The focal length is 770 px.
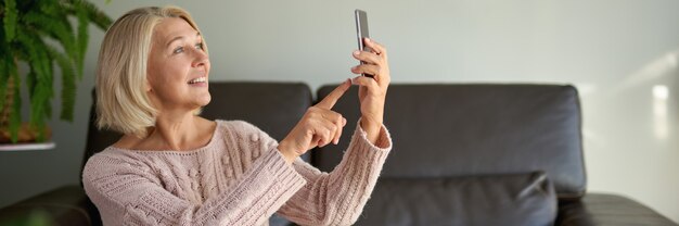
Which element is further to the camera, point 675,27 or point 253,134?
point 675,27

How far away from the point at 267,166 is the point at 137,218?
0.25 meters

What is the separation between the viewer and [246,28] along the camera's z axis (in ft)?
8.17

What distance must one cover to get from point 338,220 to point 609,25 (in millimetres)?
1440

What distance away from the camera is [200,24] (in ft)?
8.17

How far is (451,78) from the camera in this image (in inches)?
98.0

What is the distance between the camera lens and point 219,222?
115 cm

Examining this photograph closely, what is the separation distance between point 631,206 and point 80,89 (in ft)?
5.65

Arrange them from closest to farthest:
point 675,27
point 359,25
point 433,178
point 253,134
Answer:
point 359,25
point 253,134
point 433,178
point 675,27

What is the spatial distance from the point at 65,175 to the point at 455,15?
139cm

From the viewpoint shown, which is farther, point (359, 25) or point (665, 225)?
point (665, 225)

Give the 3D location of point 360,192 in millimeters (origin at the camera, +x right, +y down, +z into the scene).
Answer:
(36, 136, 1323)

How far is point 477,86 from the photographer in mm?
2168

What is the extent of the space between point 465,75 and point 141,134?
1.28 m

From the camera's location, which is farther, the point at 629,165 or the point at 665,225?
the point at 629,165

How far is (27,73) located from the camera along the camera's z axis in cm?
233

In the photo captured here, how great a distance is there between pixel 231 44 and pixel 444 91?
73 centimetres

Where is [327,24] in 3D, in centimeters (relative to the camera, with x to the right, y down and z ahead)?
(-4, -28, 247)

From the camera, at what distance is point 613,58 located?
8.00 feet

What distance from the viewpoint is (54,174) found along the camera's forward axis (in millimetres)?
2602

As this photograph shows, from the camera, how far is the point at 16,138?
7.23 ft

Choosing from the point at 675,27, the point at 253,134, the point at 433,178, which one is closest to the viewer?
the point at 253,134

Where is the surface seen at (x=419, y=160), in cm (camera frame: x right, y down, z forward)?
(21, 13, 208)
